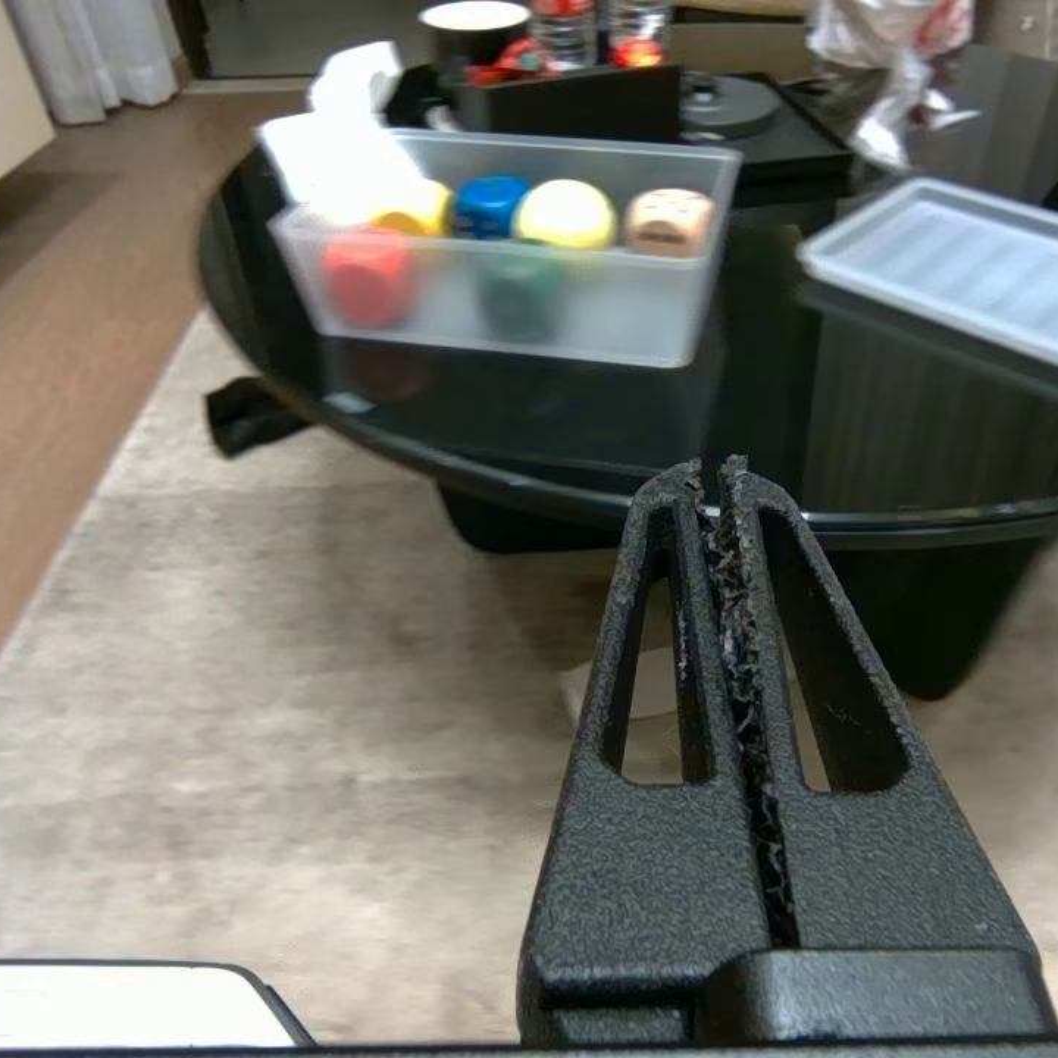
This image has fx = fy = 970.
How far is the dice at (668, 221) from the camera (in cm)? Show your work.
Actual size ≈ 5.5 cm
Endpoints: (625, 217), (708, 226)
Apparent size = √((708 - 625)² + (226 - 217)²) = 83 px
Distance = focal length · actual size / apparent size = 970 · 5.5 / 83 = 64.3 cm
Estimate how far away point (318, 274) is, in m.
0.583
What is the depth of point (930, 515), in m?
0.492
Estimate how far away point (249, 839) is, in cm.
80.2
